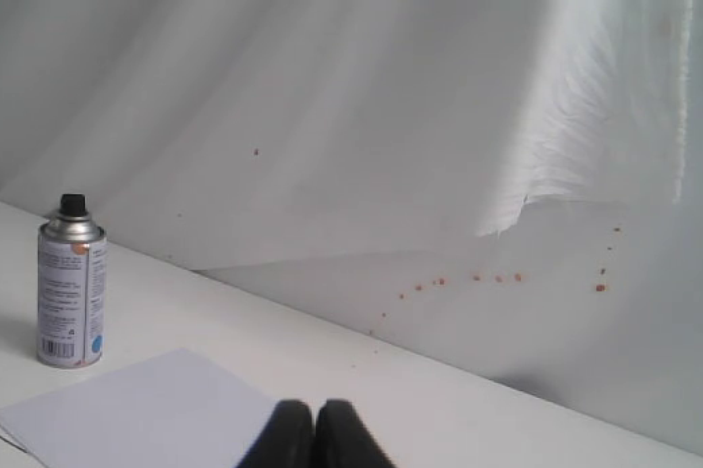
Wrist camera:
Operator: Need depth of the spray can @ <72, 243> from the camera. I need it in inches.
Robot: 22.8 in
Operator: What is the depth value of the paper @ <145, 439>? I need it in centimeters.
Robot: 55.0 cm
